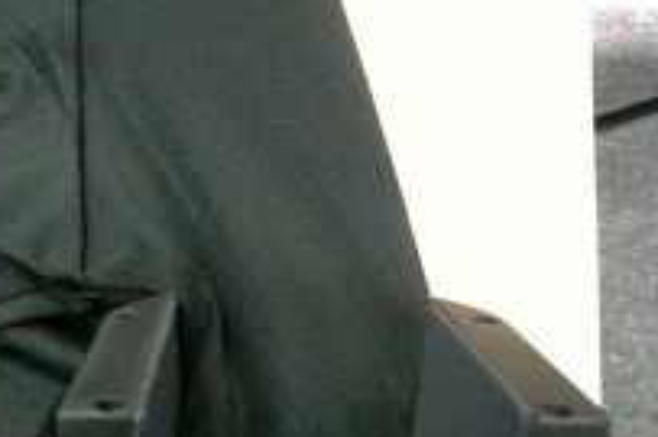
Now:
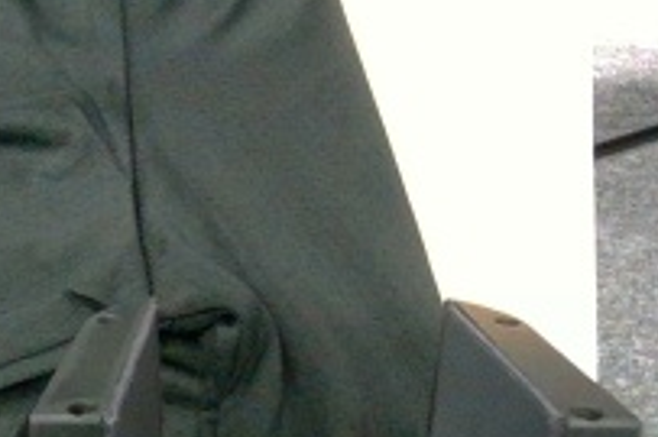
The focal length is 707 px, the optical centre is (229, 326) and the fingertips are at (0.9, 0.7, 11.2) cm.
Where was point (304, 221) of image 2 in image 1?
[267, 172]
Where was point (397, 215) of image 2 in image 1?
[374, 168]
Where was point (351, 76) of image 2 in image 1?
[330, 16]
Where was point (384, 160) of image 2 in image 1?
[362, 108]
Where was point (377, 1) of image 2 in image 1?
out of view
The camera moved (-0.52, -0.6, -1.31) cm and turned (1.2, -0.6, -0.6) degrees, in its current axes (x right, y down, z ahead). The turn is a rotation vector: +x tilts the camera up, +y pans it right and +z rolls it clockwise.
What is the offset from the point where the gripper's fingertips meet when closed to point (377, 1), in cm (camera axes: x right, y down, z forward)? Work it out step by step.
Match in image 1: out of view, so can't triangulate
Estimated depth ≈ 19.5 cm
Right of the camera = (x − centre x) × depth / focal length = (377 − 229) × 19.5 / 707 = 4.1 cm
Down from the camera = (y − centre y) × depth / focal length = (1 − 326) × 19.5 / 707 = -9.0 cm
From the fingertips = (right, down, depth) − fingertips = (4.1, -9.0, 19.5) − (0.9, 0.7, 11.2) = (3.2, -9.7, 8.3) cm
Between the fingers? no
